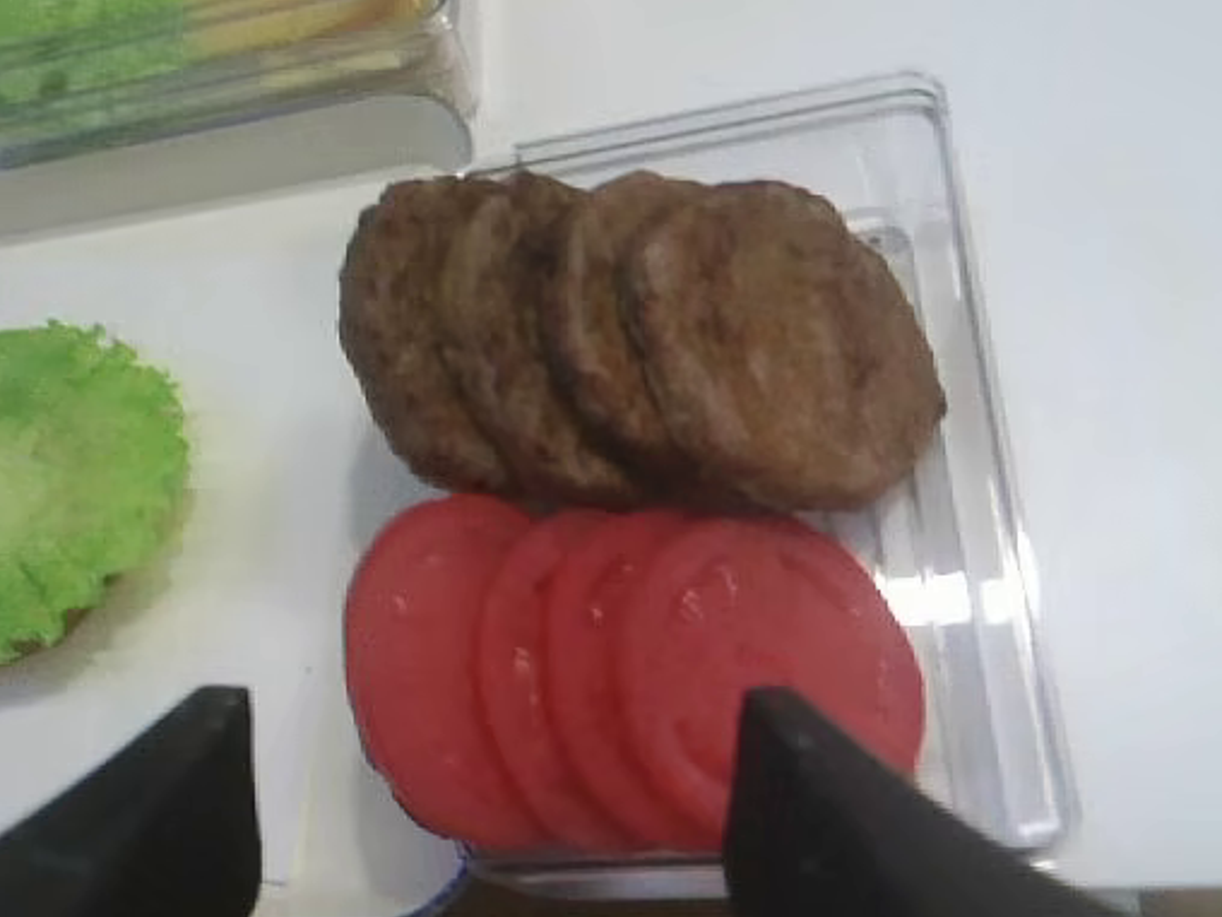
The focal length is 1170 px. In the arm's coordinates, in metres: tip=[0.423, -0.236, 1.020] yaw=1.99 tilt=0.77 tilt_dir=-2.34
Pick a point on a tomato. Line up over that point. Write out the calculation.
Tomato: pixel (636, 679)
Going straight down, the gripper lands at: (752, 863)
Gap right in the picture ~ -0.017 m
Gap up in the picture ~ 0.038 m
Picture right, in the arm's axes = (cos(yaw), sin(yaw)) = (cos(1.99), sin(1.99)) = (-0.407, 0.913)
Picture up, in the arm's axes = (-sin(yaw), cos(yaw)) = (-0.913, -0.407)
Move = gap right * picture right + gap up * picture up = -0.017 * (-0.407, 0.913) + 0.038 * (-0.913, -0.407) = (-0.028, -0.031) m
New position = tip + move = (0.423, -0.236) + (-0.028, -0.031) = (0.395, -0.267) m
Distance to move = sqrt((-0.028)**2 + (-0.031)**2) = 0.042 m
Lined up before moving (within 0.02 m)? 0.042 >= 0.02, so no
